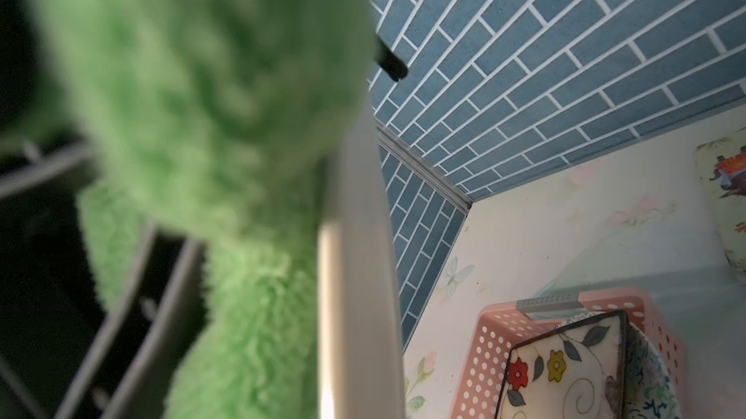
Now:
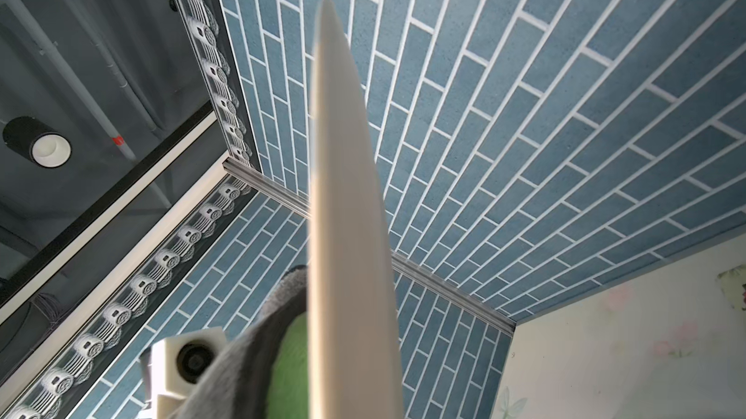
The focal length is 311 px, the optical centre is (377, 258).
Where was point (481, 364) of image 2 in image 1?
[433, 236]
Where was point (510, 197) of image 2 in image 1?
[510, 38]
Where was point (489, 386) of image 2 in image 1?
[437, 257]
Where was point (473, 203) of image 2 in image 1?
[466, 43]
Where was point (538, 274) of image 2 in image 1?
[511, 145]
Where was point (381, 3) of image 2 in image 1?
out of view
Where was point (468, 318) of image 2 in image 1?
[427, 191]
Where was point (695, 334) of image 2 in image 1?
[654, 205]
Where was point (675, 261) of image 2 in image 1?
[649, 139]
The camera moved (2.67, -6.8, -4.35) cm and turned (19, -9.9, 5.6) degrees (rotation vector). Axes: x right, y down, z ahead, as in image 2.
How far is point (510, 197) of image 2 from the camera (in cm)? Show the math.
Match in image 1: (510, 38)
Lens distortion: small, but non-square pixels can throw off triangulation
Depth ~ 55.7 cm
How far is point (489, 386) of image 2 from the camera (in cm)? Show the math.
Match in image 1: (437, 257)
Lens distortion: small, but non-square pixels can throw off triangulation
Depth ~ 82.4 cm
